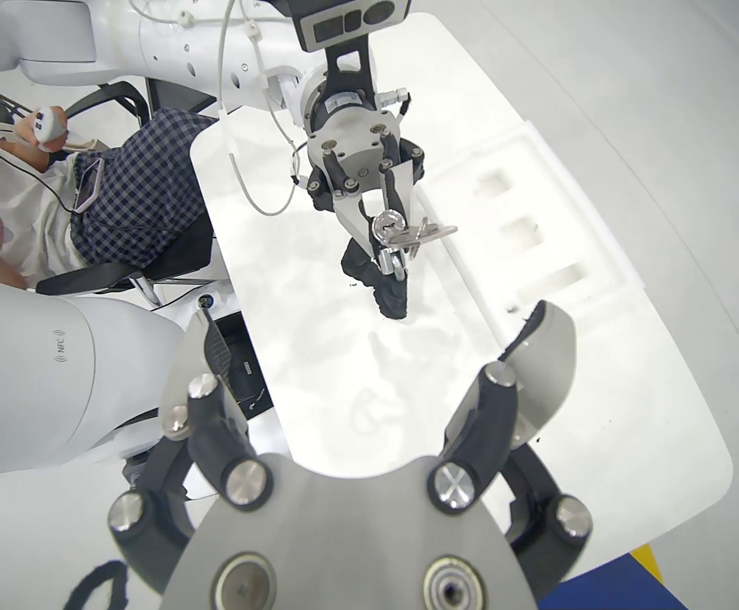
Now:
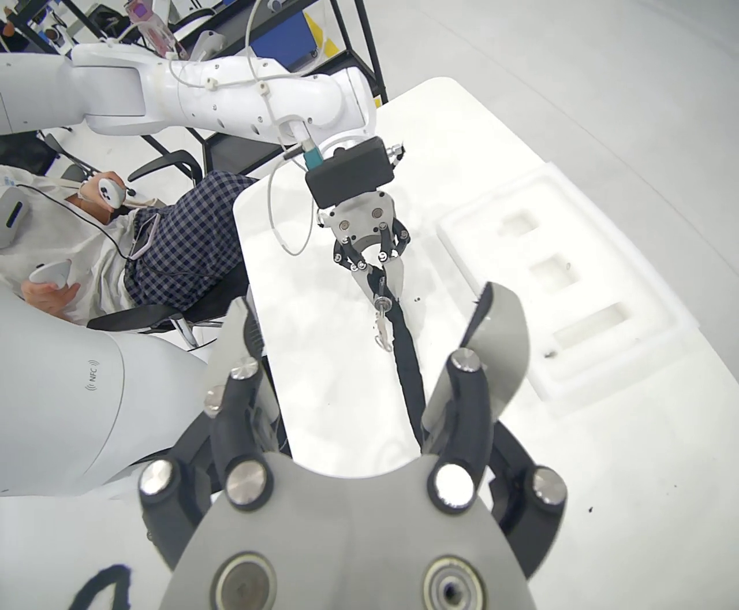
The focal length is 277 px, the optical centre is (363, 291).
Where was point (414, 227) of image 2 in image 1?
hidden
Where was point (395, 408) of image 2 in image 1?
[371, 360]
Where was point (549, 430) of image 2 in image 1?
hidden
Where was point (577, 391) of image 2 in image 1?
hidden
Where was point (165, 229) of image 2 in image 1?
[113, 177]
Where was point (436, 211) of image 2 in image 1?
hidden
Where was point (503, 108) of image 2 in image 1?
[480, 51]
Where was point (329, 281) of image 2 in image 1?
[303, 237]
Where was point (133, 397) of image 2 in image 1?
[107, 364]
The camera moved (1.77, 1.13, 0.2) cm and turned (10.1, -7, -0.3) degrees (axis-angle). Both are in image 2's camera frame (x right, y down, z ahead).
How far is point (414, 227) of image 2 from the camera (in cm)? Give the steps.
Same point in image 1: hidden, so can't triangulate
Depth by eye ~ 50.9 cm
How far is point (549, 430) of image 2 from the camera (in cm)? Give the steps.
Same point in image 1: hidden, so can't triangulate
Depth by eye ~ 34.7 cm
